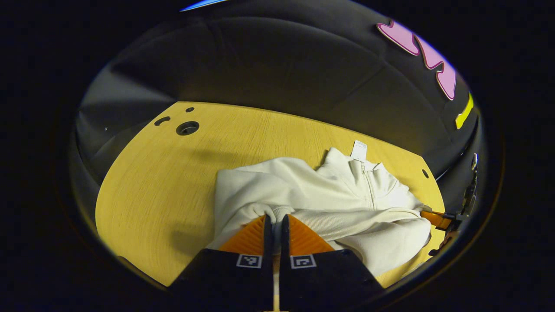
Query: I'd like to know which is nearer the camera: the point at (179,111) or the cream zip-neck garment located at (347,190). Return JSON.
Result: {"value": "cream zip-neck garment located at (347,190)"}
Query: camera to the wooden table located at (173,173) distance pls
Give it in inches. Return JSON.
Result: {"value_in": 7.3}
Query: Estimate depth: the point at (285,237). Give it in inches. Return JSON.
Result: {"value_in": 3.8}
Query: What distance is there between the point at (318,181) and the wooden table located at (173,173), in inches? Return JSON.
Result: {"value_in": 9.4}
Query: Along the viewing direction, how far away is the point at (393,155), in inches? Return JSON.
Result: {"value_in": 13.5}
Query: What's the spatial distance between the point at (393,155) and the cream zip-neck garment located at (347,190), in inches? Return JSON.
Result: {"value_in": 12.5}
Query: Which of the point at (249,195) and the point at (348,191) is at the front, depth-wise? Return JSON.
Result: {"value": "point at (249,195)"}
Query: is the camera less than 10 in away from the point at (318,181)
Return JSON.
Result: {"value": true}
